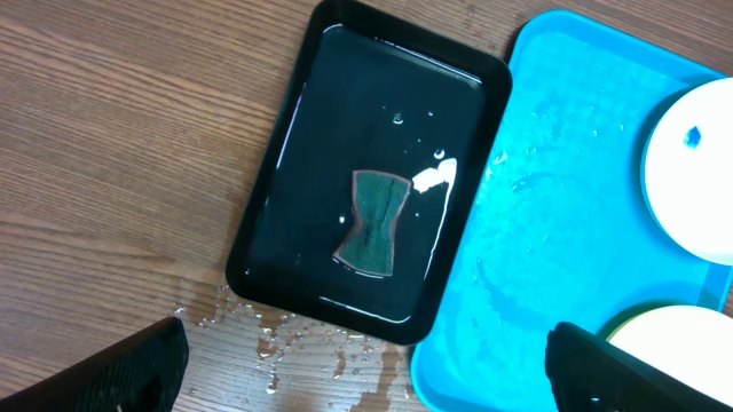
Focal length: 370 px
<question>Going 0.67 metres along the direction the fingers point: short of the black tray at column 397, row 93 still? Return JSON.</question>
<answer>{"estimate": false}</answer>
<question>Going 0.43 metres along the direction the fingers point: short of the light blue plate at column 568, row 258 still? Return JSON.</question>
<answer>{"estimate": false}</answer>
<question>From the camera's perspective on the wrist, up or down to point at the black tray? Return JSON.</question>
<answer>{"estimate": "up"}</answer>
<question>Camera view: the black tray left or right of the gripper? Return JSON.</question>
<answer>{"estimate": "right"}</answer>
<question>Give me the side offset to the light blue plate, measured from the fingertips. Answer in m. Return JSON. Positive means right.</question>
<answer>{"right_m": 0.206}</answer>
